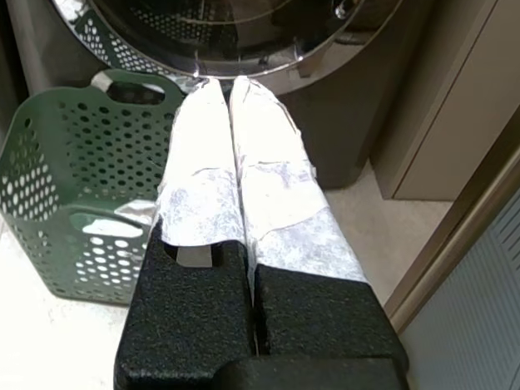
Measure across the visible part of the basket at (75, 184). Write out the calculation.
True span ≈ 38.5 cm
Endpoints: (49, 289), (103, 72)
Span in pixels = √((103 - 49)² + (289 - 72)²) = 224 px
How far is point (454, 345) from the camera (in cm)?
69.1
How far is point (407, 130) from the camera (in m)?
1.024
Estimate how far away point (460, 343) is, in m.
0.677
